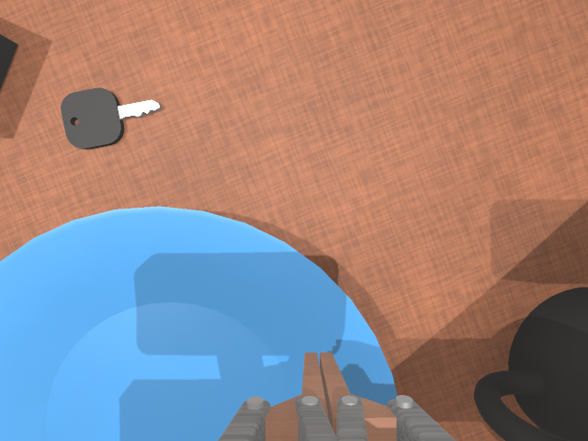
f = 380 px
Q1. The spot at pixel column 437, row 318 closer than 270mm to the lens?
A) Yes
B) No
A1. A

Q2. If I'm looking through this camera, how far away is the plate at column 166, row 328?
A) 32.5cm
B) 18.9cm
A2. B

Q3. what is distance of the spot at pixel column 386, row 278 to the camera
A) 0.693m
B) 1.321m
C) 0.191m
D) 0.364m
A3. C

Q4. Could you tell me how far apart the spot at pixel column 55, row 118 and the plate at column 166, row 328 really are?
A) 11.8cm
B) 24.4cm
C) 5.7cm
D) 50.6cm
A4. A

